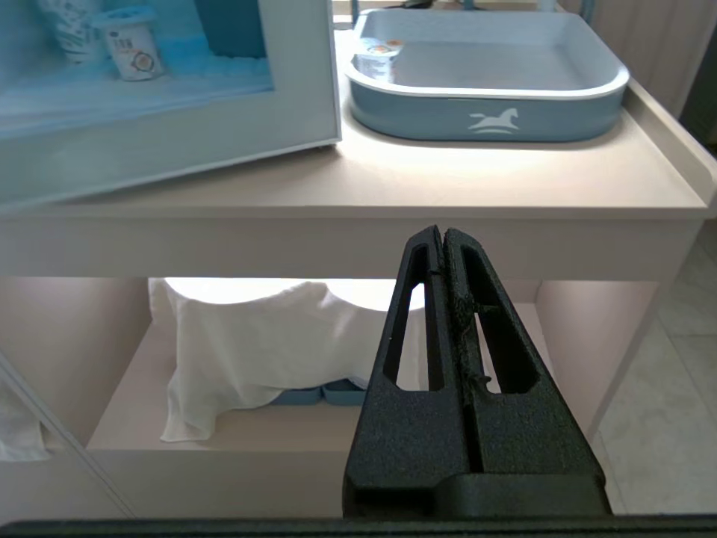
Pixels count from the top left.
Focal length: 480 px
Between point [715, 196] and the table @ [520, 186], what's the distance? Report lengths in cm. About 18.0 cm
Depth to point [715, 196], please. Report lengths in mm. About 430 mm
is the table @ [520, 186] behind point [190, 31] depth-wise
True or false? False
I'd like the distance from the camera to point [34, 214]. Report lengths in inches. About 19.6 in
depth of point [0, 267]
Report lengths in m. About 0.556 m
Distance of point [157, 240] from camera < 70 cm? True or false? True
